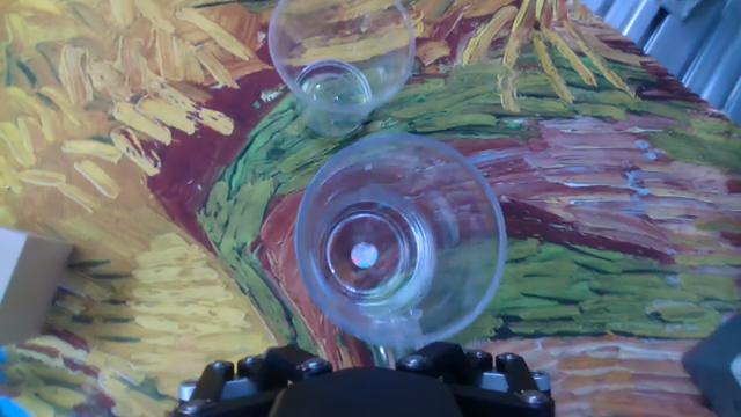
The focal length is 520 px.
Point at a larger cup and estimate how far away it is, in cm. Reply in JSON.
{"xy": [340, 41], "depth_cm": 36.5}
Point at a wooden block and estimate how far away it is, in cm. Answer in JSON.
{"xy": [35, 255], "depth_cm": 27.5}
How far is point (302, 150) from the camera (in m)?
0.350
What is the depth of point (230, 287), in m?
0.329
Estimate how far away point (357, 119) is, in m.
0.358
